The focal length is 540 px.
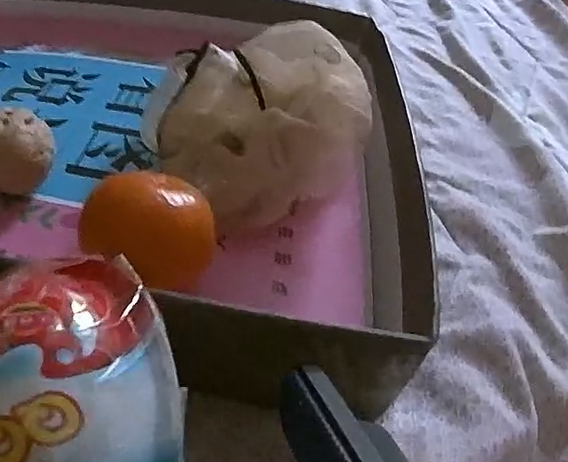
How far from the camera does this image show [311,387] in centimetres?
10.5

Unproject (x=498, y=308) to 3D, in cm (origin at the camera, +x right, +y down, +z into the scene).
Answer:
(7.9, 2.7, 18.4)

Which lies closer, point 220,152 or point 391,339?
point 391,339

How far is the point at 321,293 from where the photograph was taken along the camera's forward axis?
0.555 ft

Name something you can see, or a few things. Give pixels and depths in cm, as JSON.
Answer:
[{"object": "box", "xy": [295, 276], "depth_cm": 17.2}]

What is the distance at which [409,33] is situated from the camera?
367 mm

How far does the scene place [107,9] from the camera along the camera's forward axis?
29.4 cm

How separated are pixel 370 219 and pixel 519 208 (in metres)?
0.087

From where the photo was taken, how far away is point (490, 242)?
0.694ft

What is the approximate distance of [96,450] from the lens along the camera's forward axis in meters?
0.076

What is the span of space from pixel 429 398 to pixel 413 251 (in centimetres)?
4.4

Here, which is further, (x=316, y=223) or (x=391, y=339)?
(x=316, y=223)

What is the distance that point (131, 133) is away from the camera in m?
0.217

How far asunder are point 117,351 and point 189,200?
2.52 inches

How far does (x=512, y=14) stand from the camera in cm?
45.5

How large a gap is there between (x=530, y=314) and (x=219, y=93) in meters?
0.138

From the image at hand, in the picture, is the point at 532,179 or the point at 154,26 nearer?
the point at 532,179

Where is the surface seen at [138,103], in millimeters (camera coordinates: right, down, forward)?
(-64, -58, 236)
